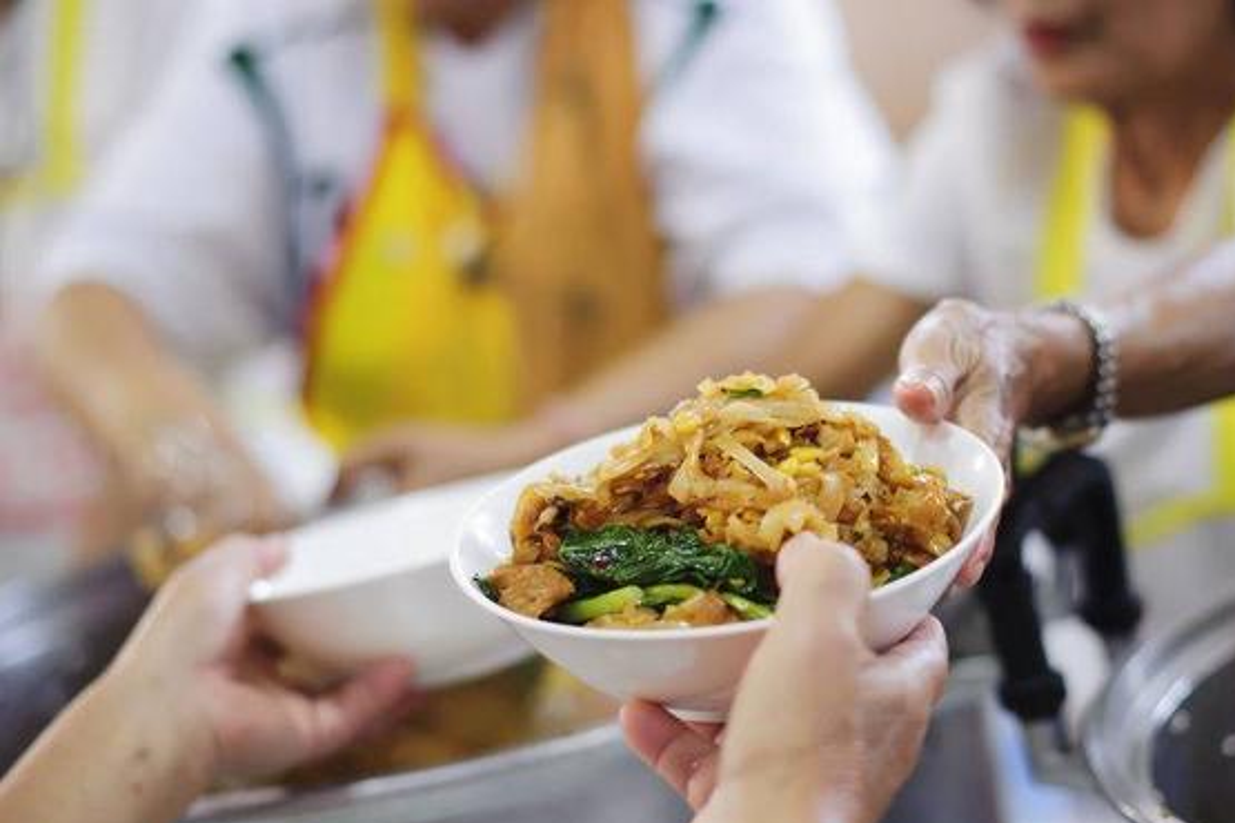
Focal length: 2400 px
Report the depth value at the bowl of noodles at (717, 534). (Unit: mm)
The camera is 781 millimetres from the bowl of noodles at (717, 534).
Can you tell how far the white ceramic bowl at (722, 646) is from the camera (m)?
0.747 metres, roughly.
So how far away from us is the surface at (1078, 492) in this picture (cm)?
Somewhere near 94.1 centimetres.
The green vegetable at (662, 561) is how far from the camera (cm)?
Around 78.7 centimetres.
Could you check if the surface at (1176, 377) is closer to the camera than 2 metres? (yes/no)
yes
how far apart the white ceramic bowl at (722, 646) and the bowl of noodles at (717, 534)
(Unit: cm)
I get 4.8 centimetres.
